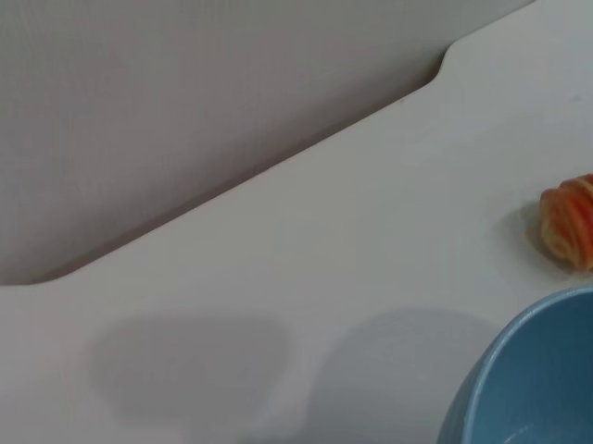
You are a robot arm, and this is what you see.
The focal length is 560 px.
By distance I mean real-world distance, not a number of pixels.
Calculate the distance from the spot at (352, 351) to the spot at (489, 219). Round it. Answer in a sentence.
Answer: Measured point to point, the spot at (352, 351) and the spot at (489, 219) are 13 cm apart.
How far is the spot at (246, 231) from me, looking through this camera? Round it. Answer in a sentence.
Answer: The spot at (246, 231) appears at a camera distance of 35 cm.
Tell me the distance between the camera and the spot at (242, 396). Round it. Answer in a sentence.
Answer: From the lens, the spot at (242, 396) is about 30 cm away.
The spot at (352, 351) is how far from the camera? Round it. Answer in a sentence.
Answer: In this image, the depth of the spot at (352, 351) is roughly 31 cm.
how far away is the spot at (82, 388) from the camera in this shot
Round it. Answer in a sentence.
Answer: The distance from the camera to the spot at (82, 388) is 29 cm.
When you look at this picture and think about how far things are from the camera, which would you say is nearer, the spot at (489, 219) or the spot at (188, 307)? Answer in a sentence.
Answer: Between the spot at (489, 219) and the spot at (188, 307), the one more in the foreground is the spot at (188, 307).
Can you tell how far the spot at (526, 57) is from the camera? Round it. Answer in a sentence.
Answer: Measured from the camera, the spot at (526, 57) is 47 cm away.
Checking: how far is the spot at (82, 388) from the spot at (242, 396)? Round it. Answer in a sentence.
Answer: Going straight from the spot at (82, 388) to the spot at (242, 396) covers 8 cm.
